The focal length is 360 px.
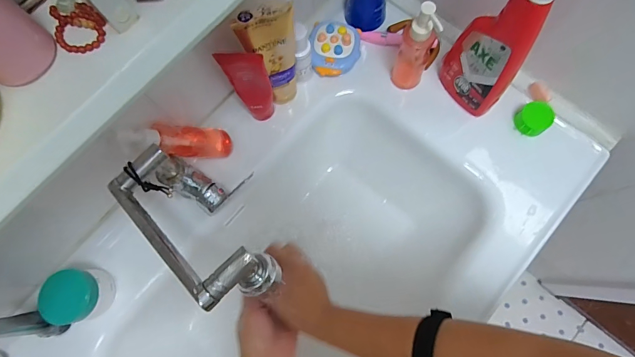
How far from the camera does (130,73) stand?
250 mm

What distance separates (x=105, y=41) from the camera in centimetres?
24.2

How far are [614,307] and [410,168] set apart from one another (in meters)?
0.98

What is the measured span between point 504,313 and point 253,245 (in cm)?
99.4

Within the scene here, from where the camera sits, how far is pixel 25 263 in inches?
20.15

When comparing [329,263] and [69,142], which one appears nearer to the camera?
[69,142]

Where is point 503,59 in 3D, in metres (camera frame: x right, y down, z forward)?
(0.225, -0.144, 0.433)

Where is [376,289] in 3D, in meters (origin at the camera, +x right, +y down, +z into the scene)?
(0.102, 0.192, 0.620)

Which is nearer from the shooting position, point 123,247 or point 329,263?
point 123,247

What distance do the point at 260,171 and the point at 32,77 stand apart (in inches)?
15.70

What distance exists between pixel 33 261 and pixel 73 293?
11.8cm

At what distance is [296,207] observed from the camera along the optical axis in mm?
641

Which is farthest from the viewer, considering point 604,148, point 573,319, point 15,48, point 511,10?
point 573,319

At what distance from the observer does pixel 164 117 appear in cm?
49.0

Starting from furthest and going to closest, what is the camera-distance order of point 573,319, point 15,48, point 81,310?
1. point 573,319
2. point 81,310
3. point 15,48

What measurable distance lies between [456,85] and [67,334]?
2.192 feet

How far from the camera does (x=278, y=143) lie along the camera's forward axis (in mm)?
622

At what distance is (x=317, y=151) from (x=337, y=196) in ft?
0.29

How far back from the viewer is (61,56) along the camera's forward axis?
9.43 inches

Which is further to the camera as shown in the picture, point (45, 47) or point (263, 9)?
point (263, 9)

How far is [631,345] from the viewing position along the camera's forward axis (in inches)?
43.23

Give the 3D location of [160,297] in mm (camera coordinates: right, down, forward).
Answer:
(-247, 187, 563)

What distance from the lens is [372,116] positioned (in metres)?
0.61
